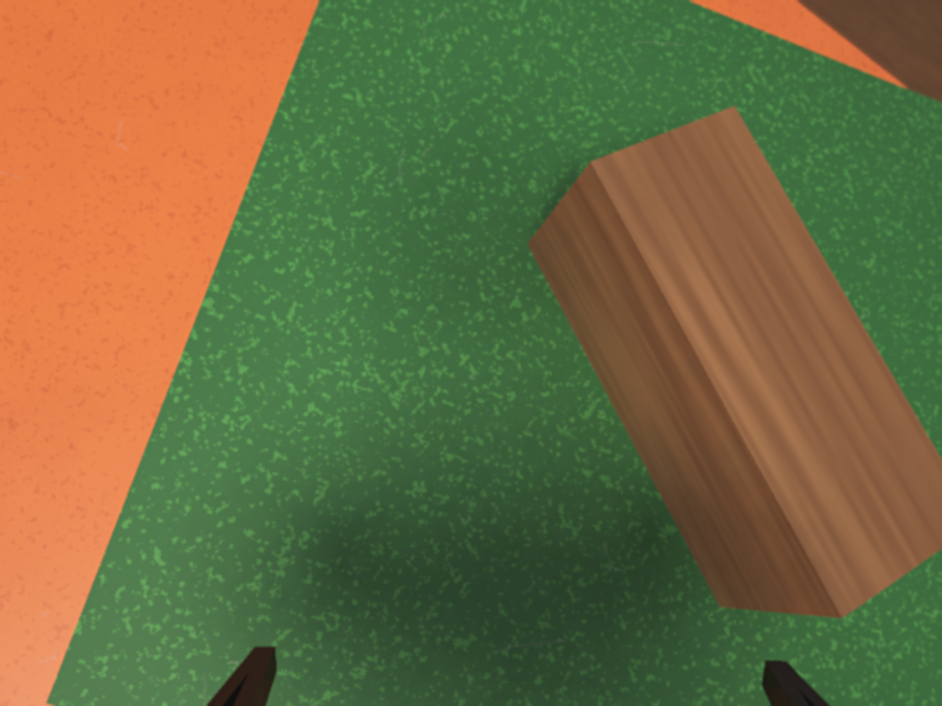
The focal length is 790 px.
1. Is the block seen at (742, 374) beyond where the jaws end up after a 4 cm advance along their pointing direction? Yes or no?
Yes
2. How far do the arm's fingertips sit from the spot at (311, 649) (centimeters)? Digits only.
10.8
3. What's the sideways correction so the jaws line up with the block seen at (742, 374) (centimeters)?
6.3 right
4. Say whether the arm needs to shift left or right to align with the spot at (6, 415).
left
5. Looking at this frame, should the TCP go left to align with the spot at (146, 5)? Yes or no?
Yes
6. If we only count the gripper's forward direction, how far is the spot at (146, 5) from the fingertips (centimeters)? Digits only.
17.1
